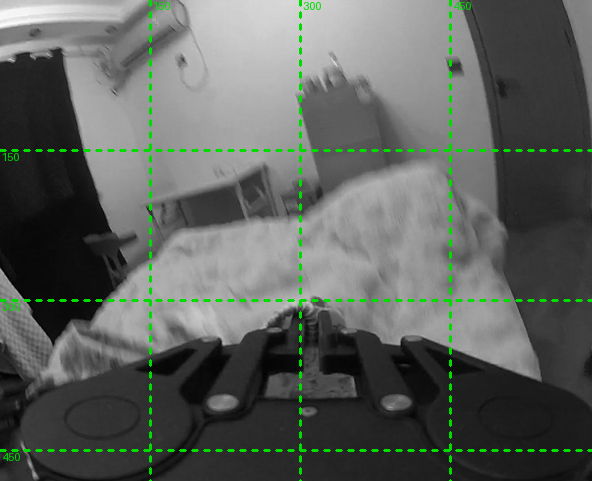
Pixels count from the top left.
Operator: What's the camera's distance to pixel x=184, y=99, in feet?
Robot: 6.8
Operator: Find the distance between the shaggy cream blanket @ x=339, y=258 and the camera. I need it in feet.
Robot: 2.0
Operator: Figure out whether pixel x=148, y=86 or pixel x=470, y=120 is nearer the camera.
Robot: pixel x=470, y=120
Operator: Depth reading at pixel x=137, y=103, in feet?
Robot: 7.3
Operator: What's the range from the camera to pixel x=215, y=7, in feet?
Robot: 5.3
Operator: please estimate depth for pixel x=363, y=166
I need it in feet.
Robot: 4.8
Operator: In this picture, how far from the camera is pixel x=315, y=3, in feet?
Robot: 4.7
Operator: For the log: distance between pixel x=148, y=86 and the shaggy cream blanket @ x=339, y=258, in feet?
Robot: 8.3
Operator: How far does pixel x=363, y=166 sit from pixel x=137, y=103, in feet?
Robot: 7.1
